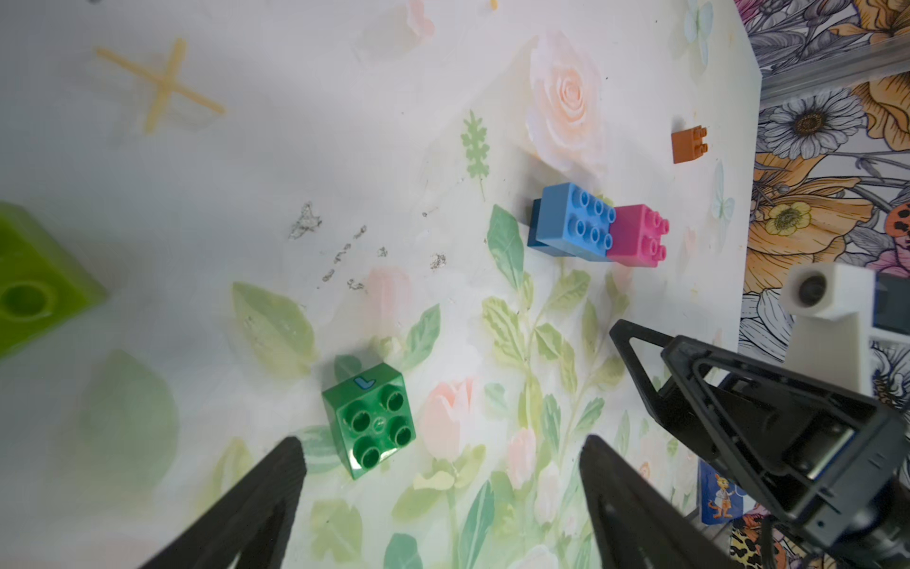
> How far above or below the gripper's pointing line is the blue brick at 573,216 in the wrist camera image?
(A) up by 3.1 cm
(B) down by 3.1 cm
A
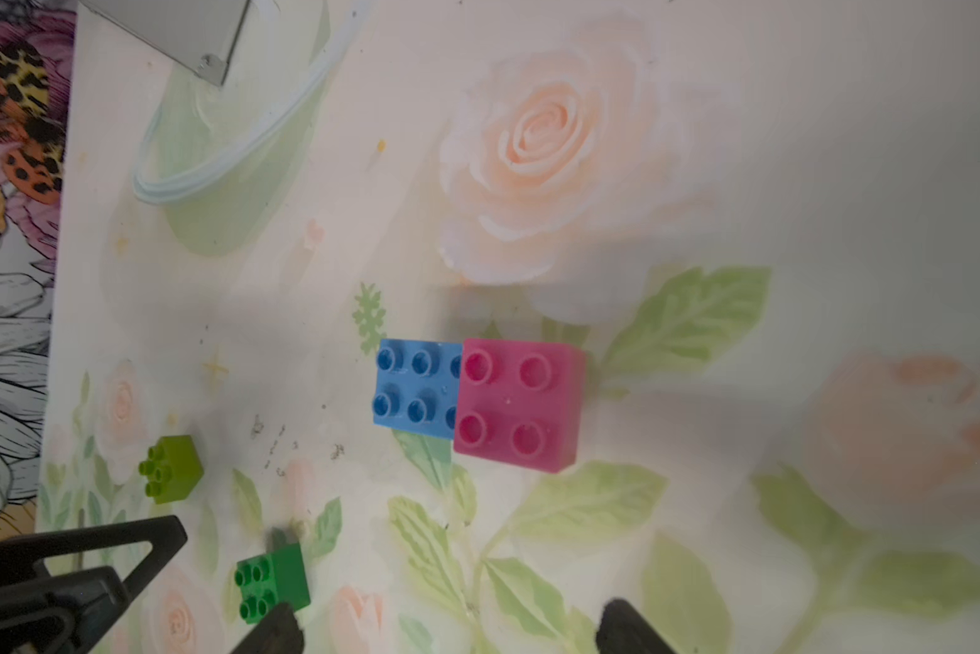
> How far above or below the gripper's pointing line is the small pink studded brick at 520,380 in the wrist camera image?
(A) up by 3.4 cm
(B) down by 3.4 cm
A
